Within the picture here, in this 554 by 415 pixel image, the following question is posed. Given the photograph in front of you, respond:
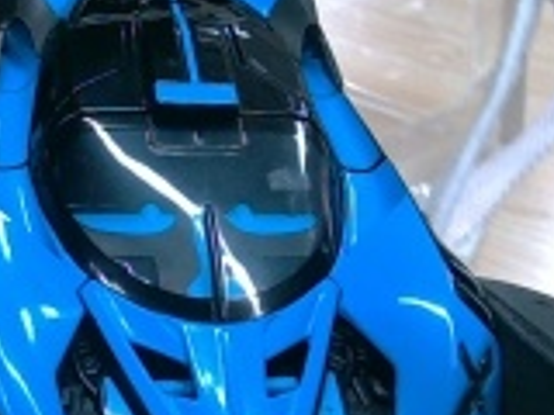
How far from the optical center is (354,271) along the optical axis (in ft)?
0.286

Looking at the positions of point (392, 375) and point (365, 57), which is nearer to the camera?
point (392, 375)

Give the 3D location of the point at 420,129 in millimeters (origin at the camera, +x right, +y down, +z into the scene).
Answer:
(67, -37, 388)

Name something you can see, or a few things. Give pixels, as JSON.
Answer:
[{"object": "clear plastic bag", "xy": [524, 74]}]

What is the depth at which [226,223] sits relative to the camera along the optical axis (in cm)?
8.5

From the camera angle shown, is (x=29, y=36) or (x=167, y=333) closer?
(x=167, y=333)

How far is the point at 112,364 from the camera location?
0.074m

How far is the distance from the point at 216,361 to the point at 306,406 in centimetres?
1.0

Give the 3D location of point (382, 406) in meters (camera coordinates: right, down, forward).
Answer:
(0.011, 0.021, 0.081)

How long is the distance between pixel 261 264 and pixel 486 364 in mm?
27

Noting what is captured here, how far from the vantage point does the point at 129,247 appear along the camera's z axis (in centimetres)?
8.2

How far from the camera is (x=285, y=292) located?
8.2 centimetres

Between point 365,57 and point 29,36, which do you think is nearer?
point 29,36

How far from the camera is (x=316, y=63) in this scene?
0.362 feet

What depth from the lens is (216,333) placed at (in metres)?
0.078

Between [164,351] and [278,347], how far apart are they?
0.039ft

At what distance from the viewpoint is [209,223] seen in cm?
8.5

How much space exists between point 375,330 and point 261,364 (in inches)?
0.56
